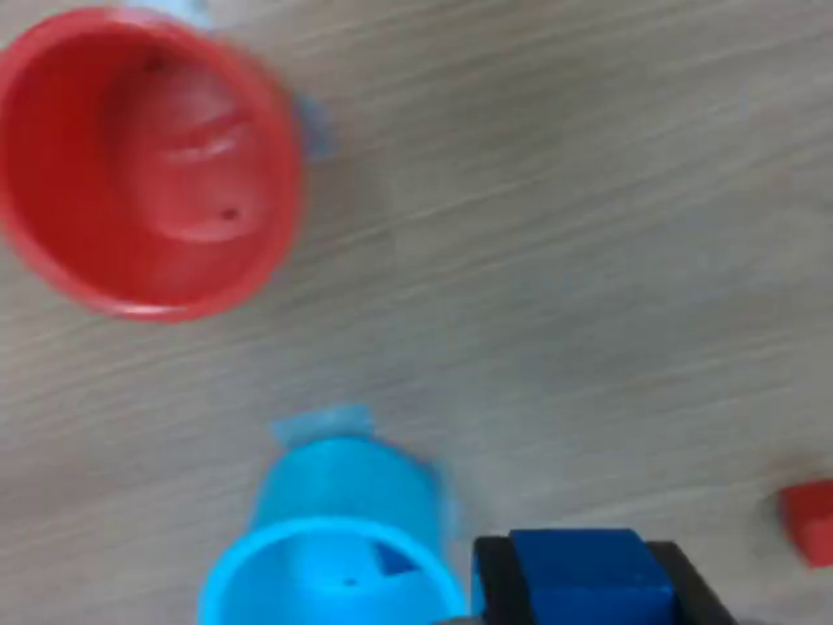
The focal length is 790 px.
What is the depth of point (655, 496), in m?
0.364
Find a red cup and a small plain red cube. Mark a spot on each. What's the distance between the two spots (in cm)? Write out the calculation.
Red cup: at (151, 143), depth: about 30.4 cm
Small plain red cube: at (805, 501), depth: about 35.0 cm
Gap in the image plane: about 30.7 cm
Depth gap = 35.0 - 30.4 = 4.6 cm
Straight-line distance = sqrt(gap in the image plane^2 + depth gap^2) = sqrt(30.7^2 + 4.6^2) = 31.0 cm
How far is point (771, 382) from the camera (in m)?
0.342
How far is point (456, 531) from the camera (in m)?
0.372
